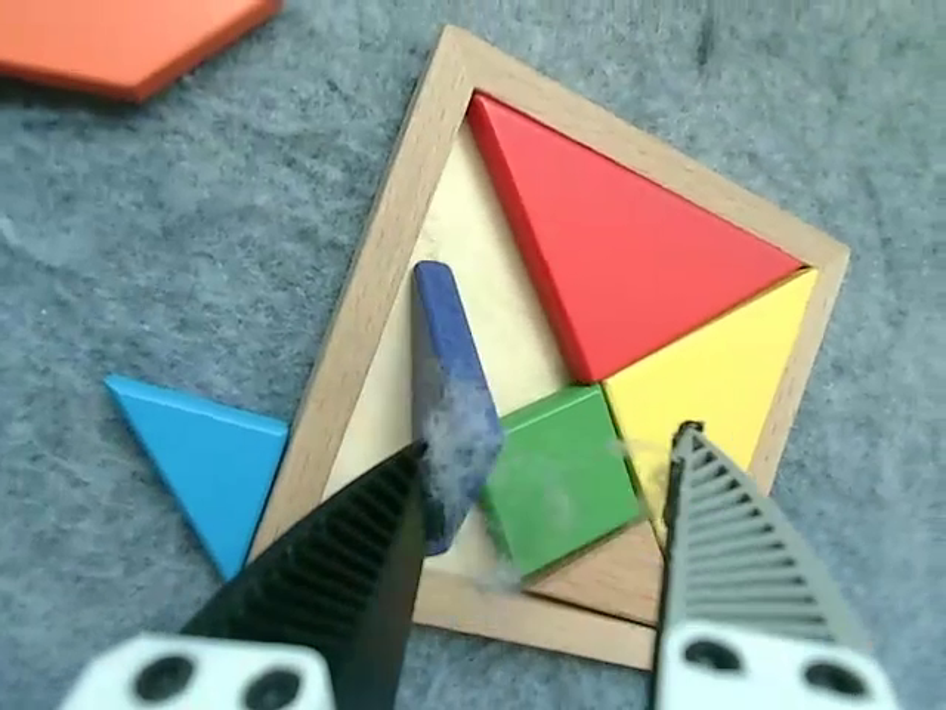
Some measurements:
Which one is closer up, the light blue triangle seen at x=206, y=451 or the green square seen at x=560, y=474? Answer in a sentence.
The nearer to the camera, of the light blue triangle seen at x=206, y=451 and the green square seen at x=560, y=474, is the light blue triangle.
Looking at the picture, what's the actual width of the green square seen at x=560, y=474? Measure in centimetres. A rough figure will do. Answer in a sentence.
A gripper closing on the green square seen at x=560, y=474 needs an opening of about 4 centimetres.
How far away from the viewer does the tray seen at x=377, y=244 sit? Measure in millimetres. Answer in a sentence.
The camera is separated from the tray seen at x=377, y=244 by 140 millimetres.
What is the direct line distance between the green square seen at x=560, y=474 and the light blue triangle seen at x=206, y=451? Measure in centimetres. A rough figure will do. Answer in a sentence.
The actual distance between the green square seen at x=560, y=474 and the light blue triangle seen at x=206, y=451 is close to 8 centimetres.
